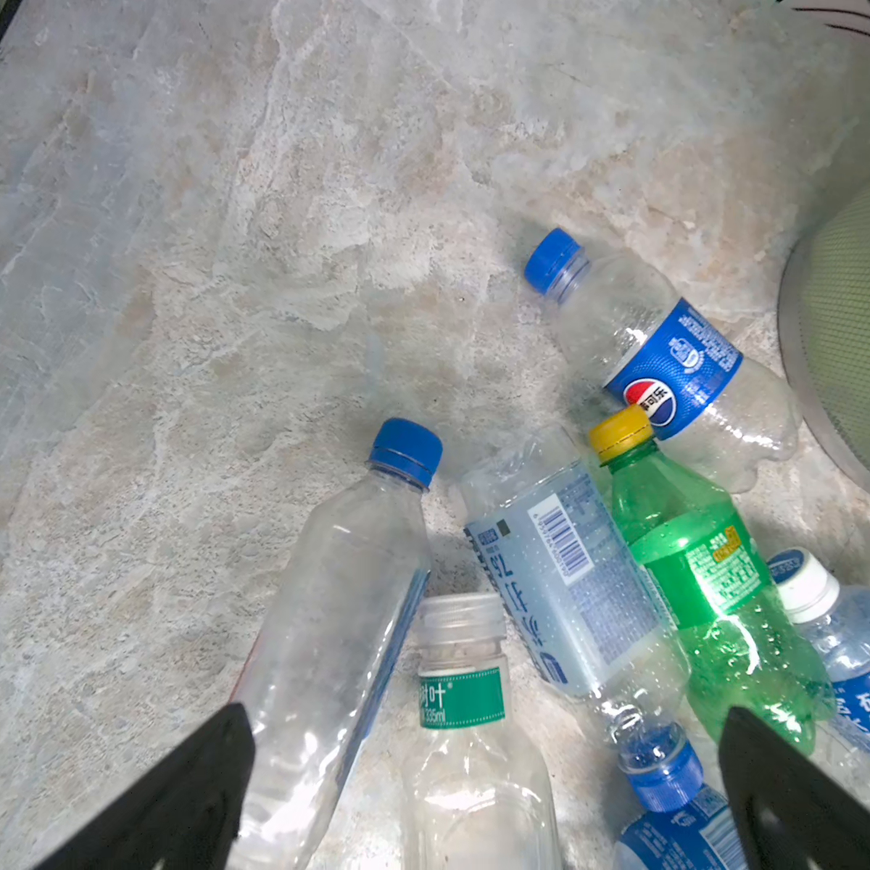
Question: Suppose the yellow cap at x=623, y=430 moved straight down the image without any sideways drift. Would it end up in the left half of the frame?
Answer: no

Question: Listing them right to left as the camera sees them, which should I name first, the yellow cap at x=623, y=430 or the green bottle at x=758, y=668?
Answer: the green bottle

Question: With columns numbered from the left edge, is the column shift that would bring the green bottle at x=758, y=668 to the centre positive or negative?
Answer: negative

